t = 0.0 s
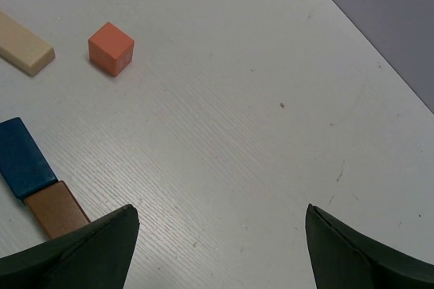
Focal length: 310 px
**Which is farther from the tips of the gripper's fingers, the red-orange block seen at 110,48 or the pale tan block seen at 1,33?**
the pale tan block

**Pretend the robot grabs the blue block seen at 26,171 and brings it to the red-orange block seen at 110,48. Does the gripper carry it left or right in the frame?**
right

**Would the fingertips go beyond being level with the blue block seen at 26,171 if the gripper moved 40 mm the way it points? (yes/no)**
no

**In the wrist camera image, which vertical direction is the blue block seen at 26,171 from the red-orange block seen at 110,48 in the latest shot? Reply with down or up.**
down

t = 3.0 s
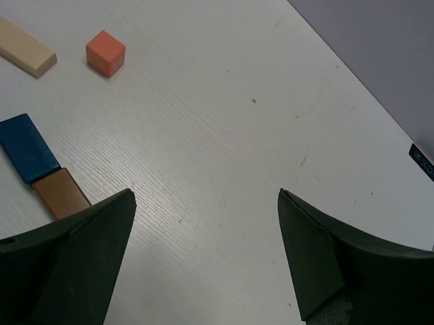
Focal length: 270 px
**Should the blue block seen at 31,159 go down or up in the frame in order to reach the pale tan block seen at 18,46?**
up

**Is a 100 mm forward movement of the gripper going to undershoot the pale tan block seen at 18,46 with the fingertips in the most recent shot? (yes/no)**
yes

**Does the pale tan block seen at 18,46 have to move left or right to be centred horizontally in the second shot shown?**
right

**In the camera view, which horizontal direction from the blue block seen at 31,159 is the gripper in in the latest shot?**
right

